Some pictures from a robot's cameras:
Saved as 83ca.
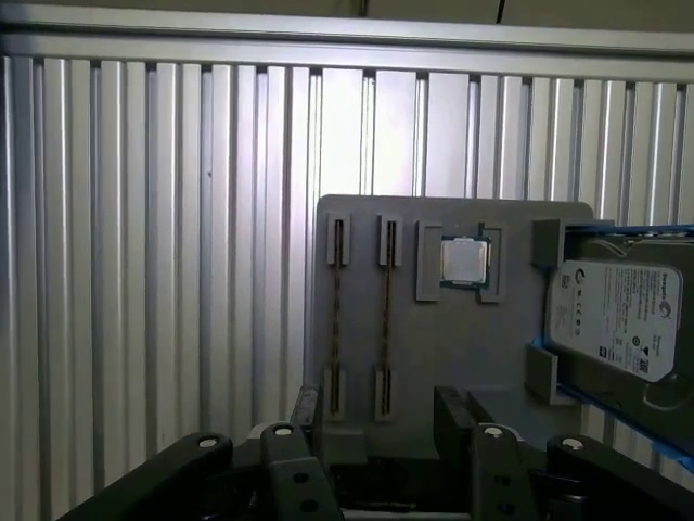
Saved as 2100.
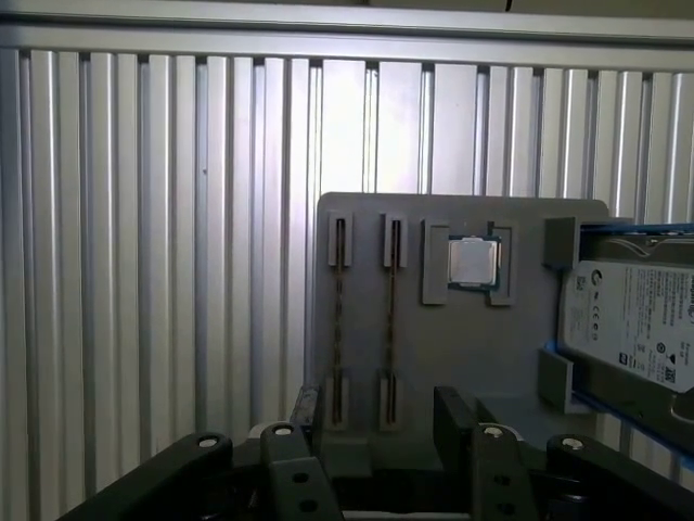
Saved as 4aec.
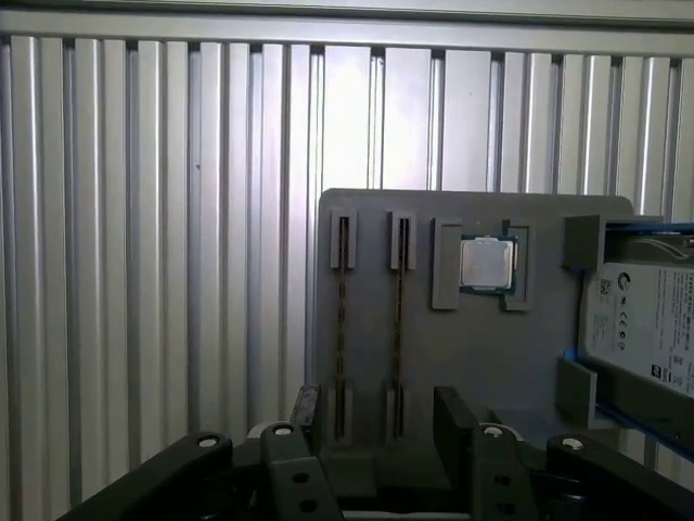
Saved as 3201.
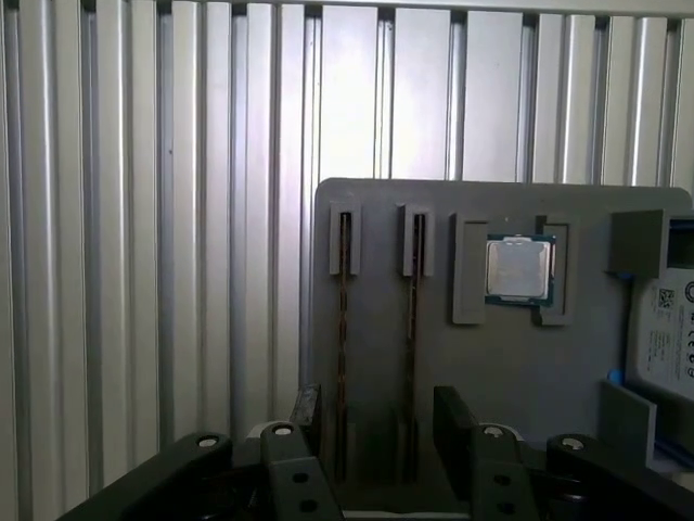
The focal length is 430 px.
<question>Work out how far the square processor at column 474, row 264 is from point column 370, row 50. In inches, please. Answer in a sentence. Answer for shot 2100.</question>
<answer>The real-world distance between the square processor at column 474, row 264 and point column 370, row 50 is approximately 6.5 in.</answer>
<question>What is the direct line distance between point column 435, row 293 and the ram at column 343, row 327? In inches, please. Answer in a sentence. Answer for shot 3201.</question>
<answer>Going straight from point column 435, row 293 to the ram at column 343, row 327 covers 2.1 in.</answer>
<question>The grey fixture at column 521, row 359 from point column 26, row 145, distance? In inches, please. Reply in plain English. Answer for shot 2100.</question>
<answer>Straight-line distance, the grey fixture at column 521, row 359 to point column 26, row 145: 14.9 in.</answer>
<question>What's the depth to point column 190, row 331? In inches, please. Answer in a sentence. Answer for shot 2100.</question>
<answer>The estimated depth of point column 190, row 331 from the camera is 11.9 in.</answer>
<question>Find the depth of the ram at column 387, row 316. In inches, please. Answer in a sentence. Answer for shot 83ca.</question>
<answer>The ram at column 387, row 316 is at a depth of 12.3 in.</answer>
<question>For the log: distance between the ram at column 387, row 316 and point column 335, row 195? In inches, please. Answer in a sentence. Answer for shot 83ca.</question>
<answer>Point column 335, row 195 lies at a distance from the ram at column 387, row 316 of about 3.7 in.</answer>
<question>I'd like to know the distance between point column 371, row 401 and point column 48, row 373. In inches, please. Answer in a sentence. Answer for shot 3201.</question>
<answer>The distance of point column 371, row 401 from point column 48, row 373 is about 7.1 in.</answer>
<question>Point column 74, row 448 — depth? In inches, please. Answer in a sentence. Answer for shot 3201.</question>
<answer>Point column 74, row 448 lies at roughly 9.4 in from the camera.</answer>
